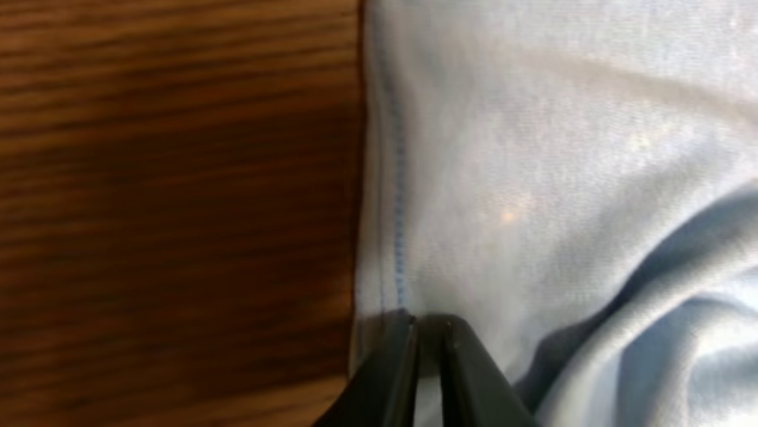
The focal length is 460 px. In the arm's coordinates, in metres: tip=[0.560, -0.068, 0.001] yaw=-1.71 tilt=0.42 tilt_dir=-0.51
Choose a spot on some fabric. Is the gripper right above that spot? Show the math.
Fabric: at (622, 207)
Spot straight below the gripper: (428, 336)
Offset right in the image ≈ 0.041 m
Offset up in the image ≈ 0.027 m
Image right, in the arm's axes = (cos(yaw), sin(yaw)) = (cos(-1.71), sin(-1.71)) = (-0.139, -0.990)
Image up, in the arm's axes = (-sin(yaw), cos(yaw)) = (0.990, -0.139)
Move = offset right · image right + offset up · image up = 0.041 · (-0.139, -0.990) + 0.027 · (0.990, -0.139) = (0.021, -0.044) m
Goal = tip + move = (0.560, -0.068) + (0.021, -0.044) = (0.581, -0.112) m
Distance to move = √(0.021² + (-0.044)²) = 0.049 m
Lined up (within 0.02 m)? 0.049 ≥ 0.02, so no
